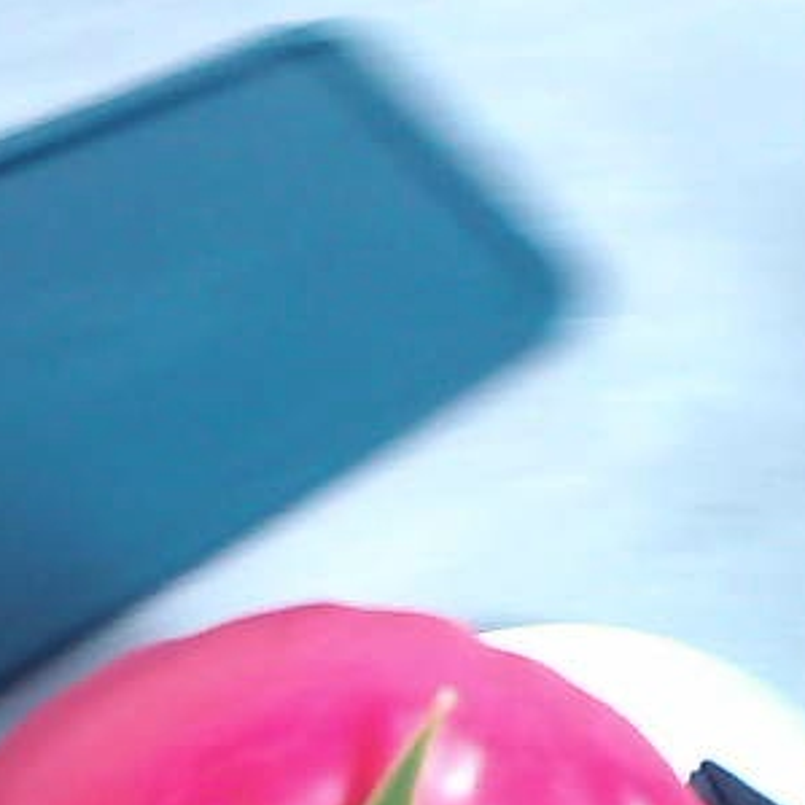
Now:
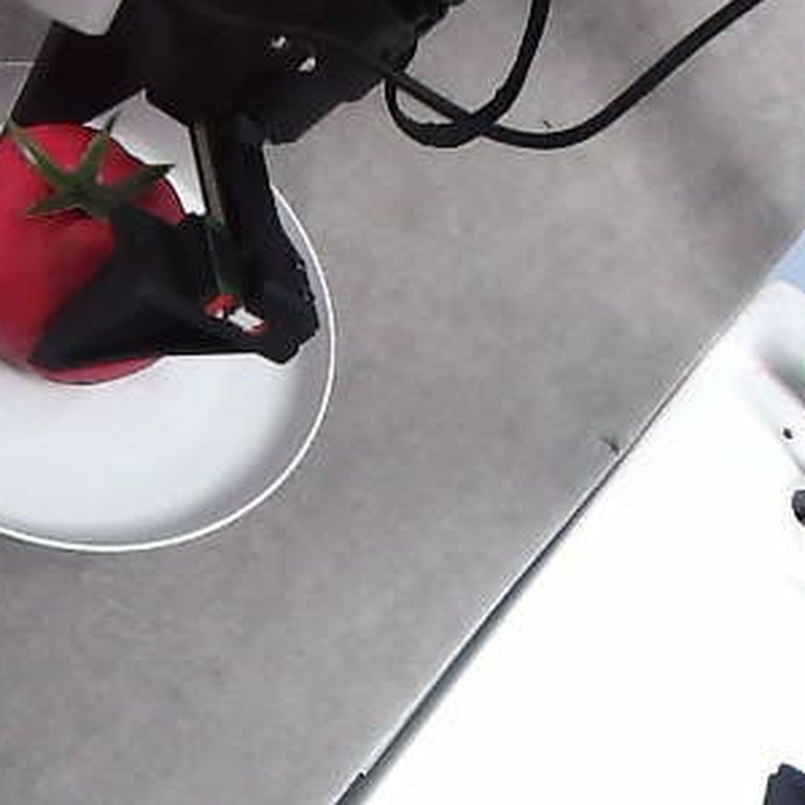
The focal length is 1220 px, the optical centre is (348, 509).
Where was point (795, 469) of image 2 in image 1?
out of view
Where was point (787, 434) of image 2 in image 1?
out of view
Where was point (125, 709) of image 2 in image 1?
out of view
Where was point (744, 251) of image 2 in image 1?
out of view
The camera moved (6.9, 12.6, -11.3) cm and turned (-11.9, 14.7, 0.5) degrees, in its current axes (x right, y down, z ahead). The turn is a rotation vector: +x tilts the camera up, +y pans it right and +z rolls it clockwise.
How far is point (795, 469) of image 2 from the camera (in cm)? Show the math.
Match in image 1: out of view, so can't triangulate
Estimated depth ≈ 56.3 cm
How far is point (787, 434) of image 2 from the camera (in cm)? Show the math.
Match in image 1: out of view, so can't triangulate
Estimated depth ≈ 56.8 cm
